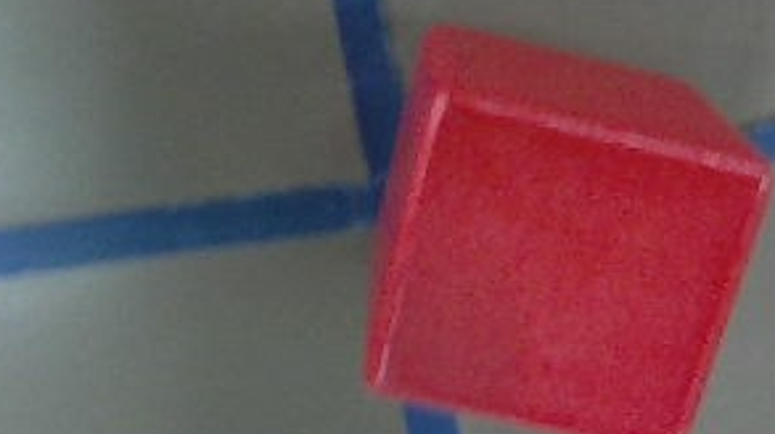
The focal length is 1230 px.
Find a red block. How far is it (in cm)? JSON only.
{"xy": [575, 207], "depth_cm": 17.1}
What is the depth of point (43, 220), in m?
0.225
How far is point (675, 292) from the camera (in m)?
0.175
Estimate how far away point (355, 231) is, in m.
0.224
